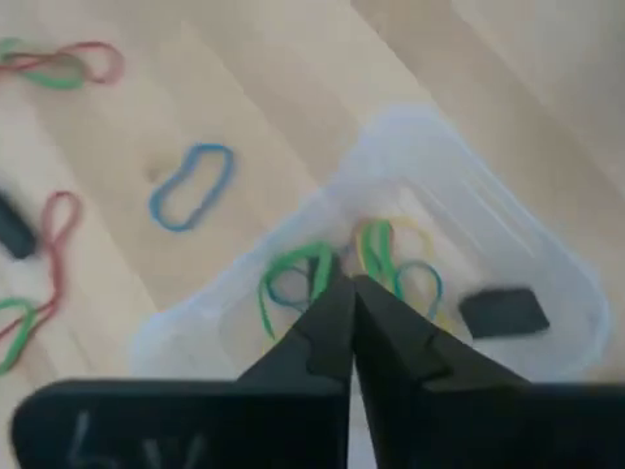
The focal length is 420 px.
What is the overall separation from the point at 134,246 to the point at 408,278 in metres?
0.19

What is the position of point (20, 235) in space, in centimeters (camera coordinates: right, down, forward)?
(-21.4, 0.0, 30.1)

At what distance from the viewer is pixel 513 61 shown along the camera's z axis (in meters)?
0.27

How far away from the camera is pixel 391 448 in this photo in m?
0.07

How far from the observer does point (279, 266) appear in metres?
0.28

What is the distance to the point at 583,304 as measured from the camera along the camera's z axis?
249 millimetres

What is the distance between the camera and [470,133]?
0.27 m

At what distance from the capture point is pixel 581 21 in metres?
0.26

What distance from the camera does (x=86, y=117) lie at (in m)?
0.31

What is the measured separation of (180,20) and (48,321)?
243 millimetres

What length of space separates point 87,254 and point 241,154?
0.14m

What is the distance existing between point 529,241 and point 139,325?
0.863 feet

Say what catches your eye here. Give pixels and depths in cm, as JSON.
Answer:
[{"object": "bin", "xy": [501, 248], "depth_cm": 25.9}]

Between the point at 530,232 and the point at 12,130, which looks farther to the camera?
the point at 12,130

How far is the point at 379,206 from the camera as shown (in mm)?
272

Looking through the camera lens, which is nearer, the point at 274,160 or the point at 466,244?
the point at 466,244

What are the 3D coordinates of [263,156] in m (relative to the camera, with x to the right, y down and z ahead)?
(-0.034, -0.053, 0.287)
